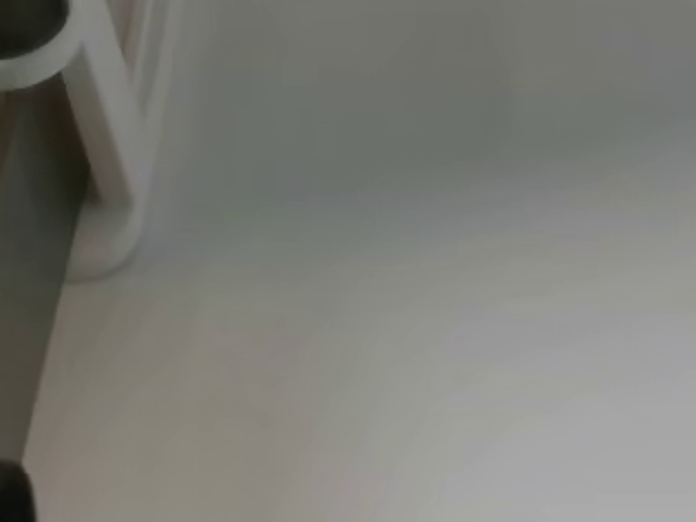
Give me the range from the camera to the spot at pixel <78, 27>.
39 centimeters
Give me the range from the camera to the spot at pixel <560, 390>.
42 centimeters
Give me the range from the camera to the spot at pixel <345, 368>.
43 centimeters
Give me the range from the camera to the spot at pixel <334, 443>.
42 centimeters
